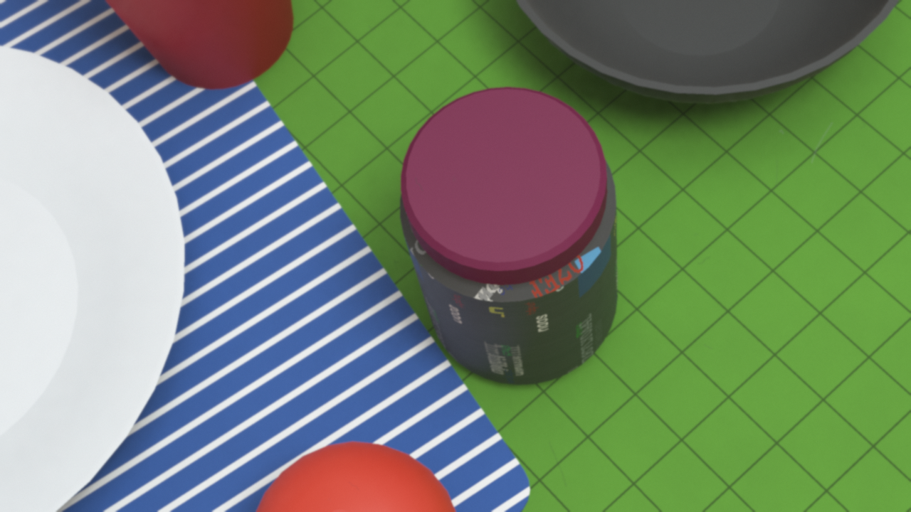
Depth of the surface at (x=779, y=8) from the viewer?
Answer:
approximately 59.1 centimeters
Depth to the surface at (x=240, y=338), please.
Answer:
approximately 56.0 centimeters
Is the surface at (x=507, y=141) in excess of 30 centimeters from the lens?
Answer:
yep
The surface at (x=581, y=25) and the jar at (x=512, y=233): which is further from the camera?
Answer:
the surface at (x=581, y=25)
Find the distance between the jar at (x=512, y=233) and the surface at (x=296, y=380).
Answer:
approximately 13.6 centimeters
